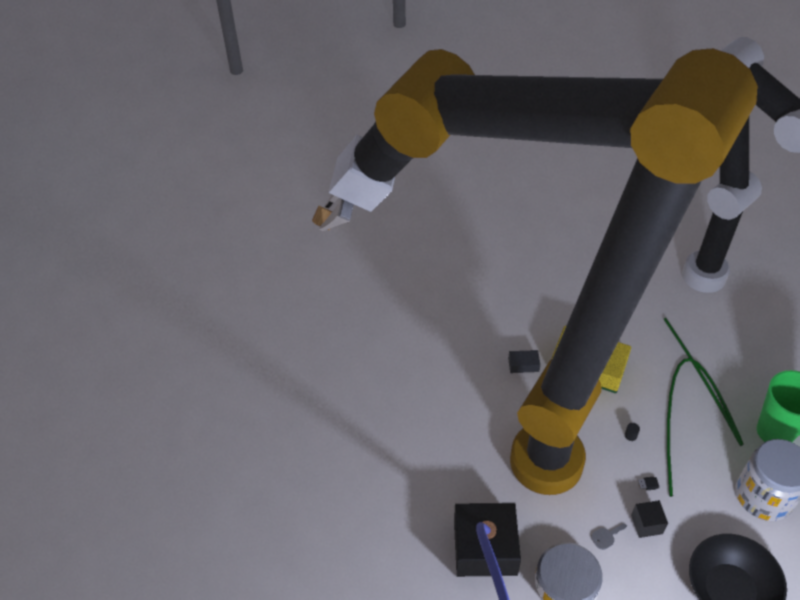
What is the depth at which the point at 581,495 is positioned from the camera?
50.81 inches

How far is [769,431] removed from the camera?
1312mm

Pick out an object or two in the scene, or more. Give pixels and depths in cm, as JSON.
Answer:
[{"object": "can", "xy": [568, 573], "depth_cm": 118.2}, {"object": "plug", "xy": [648, 483], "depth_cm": 129.2}]

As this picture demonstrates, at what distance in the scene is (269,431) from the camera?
136.6cm

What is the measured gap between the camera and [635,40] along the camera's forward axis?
197.0cm

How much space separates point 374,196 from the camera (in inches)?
42.91

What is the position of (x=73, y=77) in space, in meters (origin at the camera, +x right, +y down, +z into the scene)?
(-0.689, -0.470, 1.920)

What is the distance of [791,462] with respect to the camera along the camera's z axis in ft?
3.973

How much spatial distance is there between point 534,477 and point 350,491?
262 millimetres

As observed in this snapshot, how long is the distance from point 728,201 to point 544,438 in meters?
0.480

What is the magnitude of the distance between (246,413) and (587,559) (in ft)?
1.783

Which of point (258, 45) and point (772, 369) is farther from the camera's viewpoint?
point (258, 45)

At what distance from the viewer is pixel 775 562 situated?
1187mm

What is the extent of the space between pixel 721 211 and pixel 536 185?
392mm

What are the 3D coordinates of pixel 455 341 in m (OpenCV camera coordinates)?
(0.089, 0.067, 1.466)

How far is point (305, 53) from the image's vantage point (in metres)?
1.960

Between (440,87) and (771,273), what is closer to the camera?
(440,87)

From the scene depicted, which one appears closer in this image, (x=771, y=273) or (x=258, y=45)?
(x=771, y=273)
